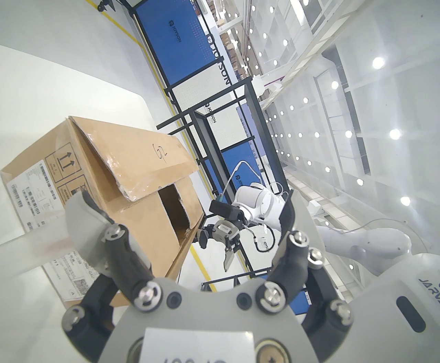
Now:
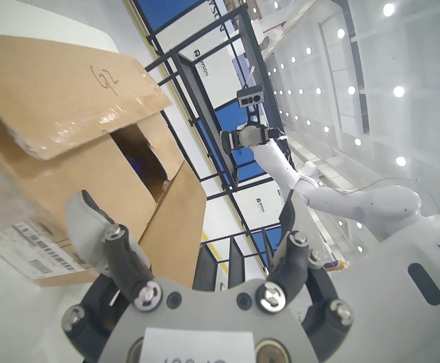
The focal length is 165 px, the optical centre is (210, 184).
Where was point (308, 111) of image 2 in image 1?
[308, 152]
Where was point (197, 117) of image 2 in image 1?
[204, 156]
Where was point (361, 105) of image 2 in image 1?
[359, 147]
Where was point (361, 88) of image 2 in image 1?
[357, 132]
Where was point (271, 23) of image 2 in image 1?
[271, 78]
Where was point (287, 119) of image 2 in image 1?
[289, 159]
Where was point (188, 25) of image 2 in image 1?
[200, 81]
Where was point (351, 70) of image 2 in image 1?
[346, 117]
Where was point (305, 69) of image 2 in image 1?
[303, 116]
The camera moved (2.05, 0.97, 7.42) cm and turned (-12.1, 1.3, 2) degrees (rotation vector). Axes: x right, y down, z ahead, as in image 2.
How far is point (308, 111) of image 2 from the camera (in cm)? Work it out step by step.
In image 1: (308, 152)
Lens distortion: small
With the camera's turn undone = (308, 152) rotated by (12.1, -1.3, -2) degrees = (308, 111)
Shift in x = 308 − 308 = 0 px, too small to triangulate
Depth by eye ≈ 520.7 cm
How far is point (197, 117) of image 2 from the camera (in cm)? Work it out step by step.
In image 1: (204, 156)
Lens distortion: small
With the camera's turn undone = (204, 156) rotated by (12.1, -1.3, -2) degrees = (198, 118)
Shift in x = 198 − 197 = 1 px, too small to triangulate
Depth by eye ≈ 301.9 cm
